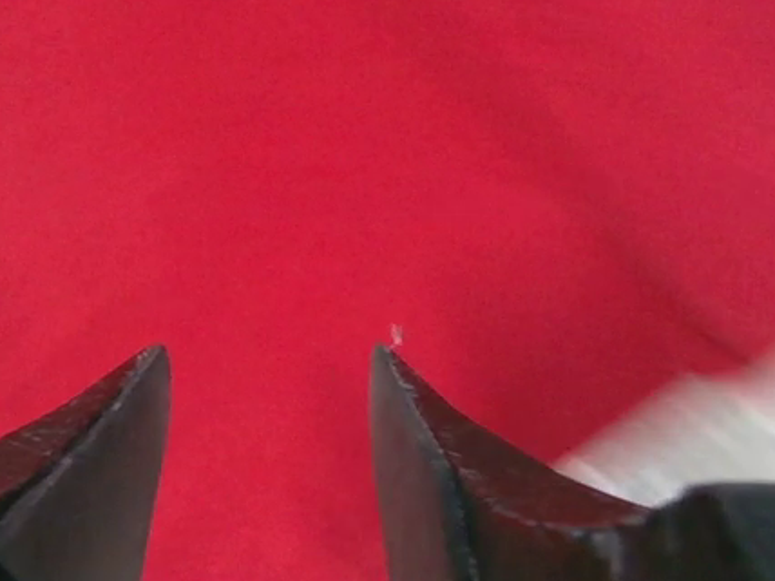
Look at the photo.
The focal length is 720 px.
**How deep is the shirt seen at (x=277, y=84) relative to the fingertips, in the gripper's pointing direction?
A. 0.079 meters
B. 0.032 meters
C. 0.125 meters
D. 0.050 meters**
C

